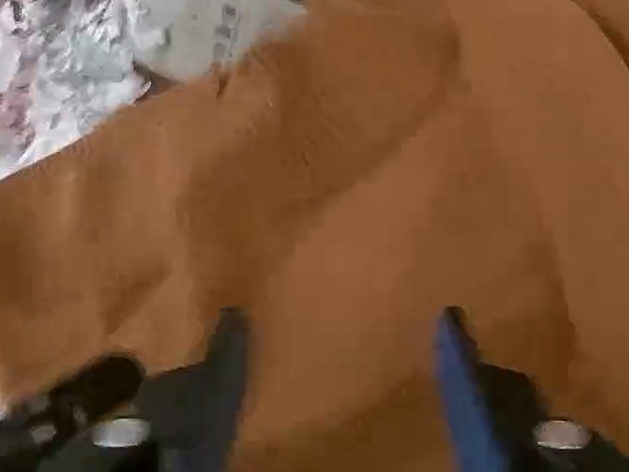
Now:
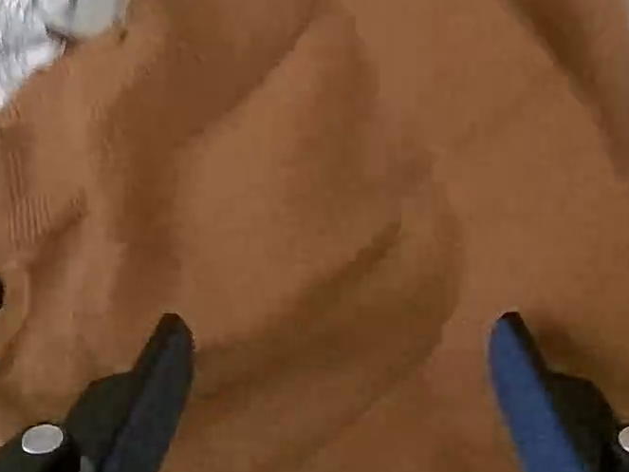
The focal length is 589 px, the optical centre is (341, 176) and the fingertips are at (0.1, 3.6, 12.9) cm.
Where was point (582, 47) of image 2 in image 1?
out of view
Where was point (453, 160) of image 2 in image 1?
[578, 279]
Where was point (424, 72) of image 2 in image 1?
[555, 169]
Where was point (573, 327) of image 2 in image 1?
out of view
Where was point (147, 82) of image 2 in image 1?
[249, 139]
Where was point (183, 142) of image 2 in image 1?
[286, 208]
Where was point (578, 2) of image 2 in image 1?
out of view
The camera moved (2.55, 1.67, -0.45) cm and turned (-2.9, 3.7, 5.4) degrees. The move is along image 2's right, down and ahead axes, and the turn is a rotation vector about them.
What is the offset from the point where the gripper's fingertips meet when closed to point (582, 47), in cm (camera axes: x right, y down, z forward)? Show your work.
Match in image 1: out of view, so can't triangulate
Depth by eye ≈ 13.6 cm
Right of the camera ≈ 6.0 cm
Down from the camera ≈ -3.2 cm
Offset = (right, down, depth) - fingertips = (6.0, -3.2, 13.6) - (0.1, 3.6, 12.9) = (5.9, -6.8, 0.7) cm
Between the fingers? no
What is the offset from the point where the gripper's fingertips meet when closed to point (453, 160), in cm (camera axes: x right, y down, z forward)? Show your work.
Match in image 1: (578, 279)
Lens distortion: too large to triangulate
Depth by eye ≈ 14.8 cm
Right of the camera = (x - centre x) × depth / focal length = (453 - 341) × 14.8 / 589 = 2.8 cm
Down from the camera = (y - centre y) × depth / focal length = (160 - 176) × 14.8 / 589 = -0.4 cm
Offset = (right, down, depth) - fingertips = (2.8, -0.4, 14.8) - (0.1, 3.6, 12.9) = (2.7, -4.0, 1.9) cm
Between the fingers? no
